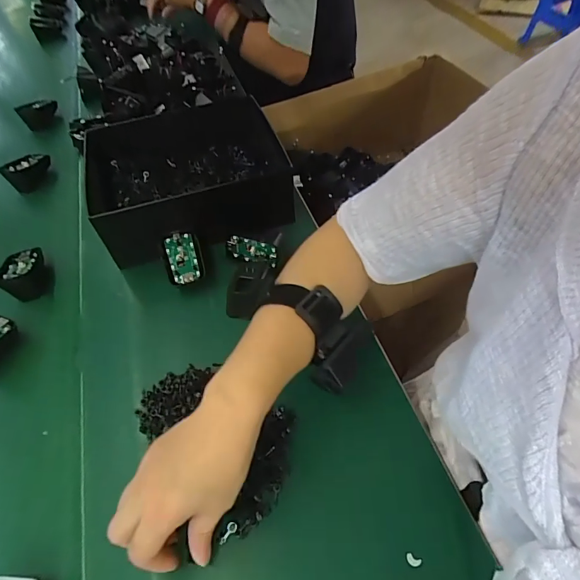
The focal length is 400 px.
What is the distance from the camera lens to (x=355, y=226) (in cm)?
32.6

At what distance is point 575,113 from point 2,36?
2.872m

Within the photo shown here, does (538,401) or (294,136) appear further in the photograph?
(294,136)

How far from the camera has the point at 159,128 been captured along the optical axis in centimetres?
53.1

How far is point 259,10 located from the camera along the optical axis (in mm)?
702

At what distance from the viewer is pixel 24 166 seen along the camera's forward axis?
575mm

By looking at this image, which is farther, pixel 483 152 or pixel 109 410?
pixel 109 410

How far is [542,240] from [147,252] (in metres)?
0.401

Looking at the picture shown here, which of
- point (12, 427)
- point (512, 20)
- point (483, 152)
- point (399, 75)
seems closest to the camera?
point (483, 152)

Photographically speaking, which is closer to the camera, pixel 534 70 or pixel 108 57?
pixel 534 70

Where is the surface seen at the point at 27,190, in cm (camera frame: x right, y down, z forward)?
(-38.4, -14.6, 57.9)

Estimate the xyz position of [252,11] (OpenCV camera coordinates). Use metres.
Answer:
(-0.067, -0.497, 0.706)

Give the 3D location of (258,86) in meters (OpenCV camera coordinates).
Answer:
(-0.069, -0.440, 0.858)

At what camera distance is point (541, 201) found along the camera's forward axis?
20.4 cm

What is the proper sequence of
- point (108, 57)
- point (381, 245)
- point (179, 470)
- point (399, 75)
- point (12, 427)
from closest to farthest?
point (179, 470) → point (381, 245) → point (12, 427) → point (108, 57) → point (399, 75)

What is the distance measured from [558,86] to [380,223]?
0.452 feet

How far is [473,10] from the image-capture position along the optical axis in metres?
1.912

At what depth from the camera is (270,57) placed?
730 mm

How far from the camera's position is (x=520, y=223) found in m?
0.220

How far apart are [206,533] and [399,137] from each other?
0.992 meters

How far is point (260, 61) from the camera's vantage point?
0.746m

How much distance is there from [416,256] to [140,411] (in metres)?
0.285

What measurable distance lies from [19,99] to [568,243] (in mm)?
1447
